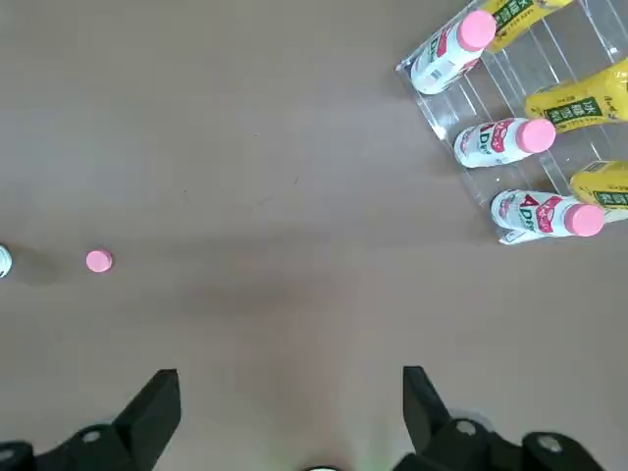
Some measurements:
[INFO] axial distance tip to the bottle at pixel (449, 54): 0.336 m
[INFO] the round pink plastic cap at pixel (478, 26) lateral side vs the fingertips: Right
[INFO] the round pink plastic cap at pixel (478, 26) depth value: 0.420 m
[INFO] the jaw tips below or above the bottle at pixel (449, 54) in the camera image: Below
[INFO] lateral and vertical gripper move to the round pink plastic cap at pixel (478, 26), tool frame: Right: 0.189 m / up: 0.257 m
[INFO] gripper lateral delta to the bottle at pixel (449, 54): Right: 0.172 m
